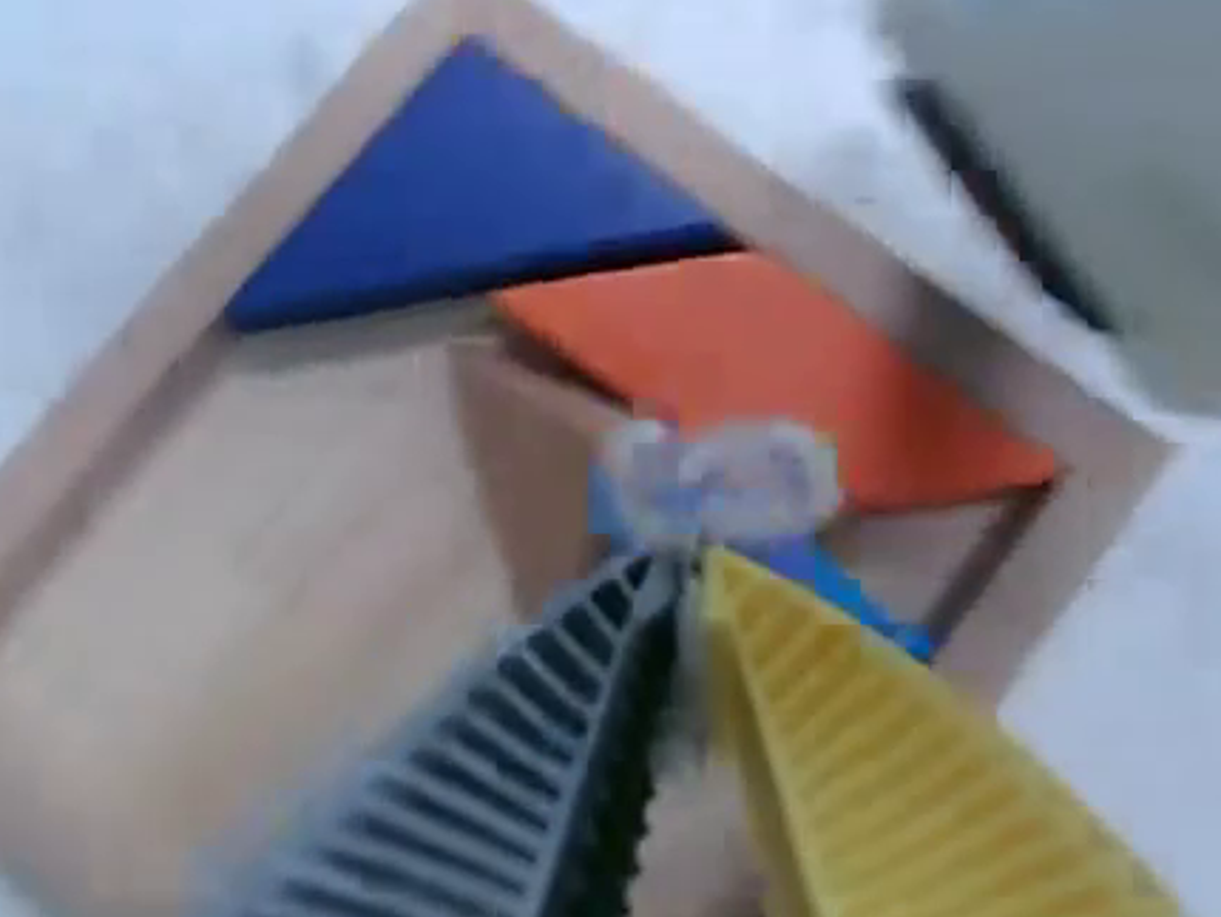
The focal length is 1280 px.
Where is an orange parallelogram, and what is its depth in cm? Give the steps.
Pixel: (770, 367)
Opposite edges: (580, 276), (1033, 487)
Apparent span = √((1033 − 580)² + (487 − 276)²) = 500 px
Real span ≈ 6.3 cm
Distance from the camera = focal length × real span ÷ apparent span = 1280 × 6.3 ÷ 500 = 16.1 cm
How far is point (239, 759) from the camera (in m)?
0.161
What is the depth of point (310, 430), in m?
0.172
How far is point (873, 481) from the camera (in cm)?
15.6
